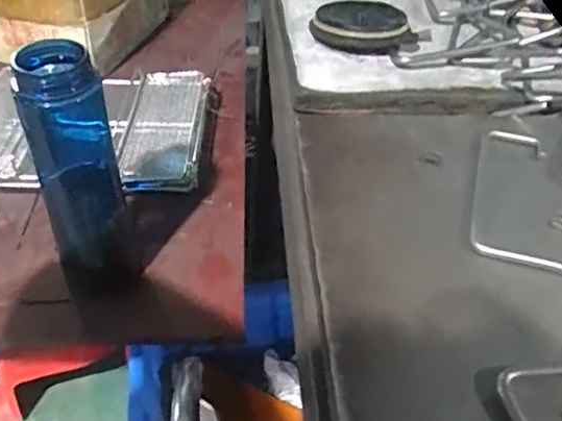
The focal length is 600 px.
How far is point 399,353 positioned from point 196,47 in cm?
80.4

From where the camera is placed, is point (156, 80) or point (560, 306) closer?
point (560, 306)

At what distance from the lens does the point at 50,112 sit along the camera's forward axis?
48.1 centimetres

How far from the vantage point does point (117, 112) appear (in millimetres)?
768

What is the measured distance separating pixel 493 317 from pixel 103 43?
746 millimetres

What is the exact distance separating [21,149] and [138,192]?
148mm

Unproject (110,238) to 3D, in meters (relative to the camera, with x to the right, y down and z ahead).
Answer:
(-0.166, 0.027, 0.578)

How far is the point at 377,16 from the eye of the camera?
1.635 ft

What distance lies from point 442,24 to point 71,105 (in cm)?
32.9

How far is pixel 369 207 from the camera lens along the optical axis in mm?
361

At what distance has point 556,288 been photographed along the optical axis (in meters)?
0.319

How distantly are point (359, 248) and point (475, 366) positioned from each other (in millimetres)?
89

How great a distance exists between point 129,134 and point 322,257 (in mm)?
492

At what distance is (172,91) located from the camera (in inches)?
32.19

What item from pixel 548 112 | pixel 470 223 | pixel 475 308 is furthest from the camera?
pixel 548 112

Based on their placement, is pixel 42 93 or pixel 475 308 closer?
pixel 475 308

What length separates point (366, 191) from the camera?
369 millimetres

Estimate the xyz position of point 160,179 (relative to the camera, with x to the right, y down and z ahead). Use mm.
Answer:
(-140, -36, 694)

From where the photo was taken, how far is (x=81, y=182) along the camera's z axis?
57.2 cm

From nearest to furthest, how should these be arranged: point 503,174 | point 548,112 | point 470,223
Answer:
point 470,223 < point 503,174 < point 548,112

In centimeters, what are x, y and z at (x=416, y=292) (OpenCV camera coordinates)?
(7.0, 4.2, 31.5)

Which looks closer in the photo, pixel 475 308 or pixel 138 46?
pixel 475 308

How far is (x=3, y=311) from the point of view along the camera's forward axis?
1.960 feet
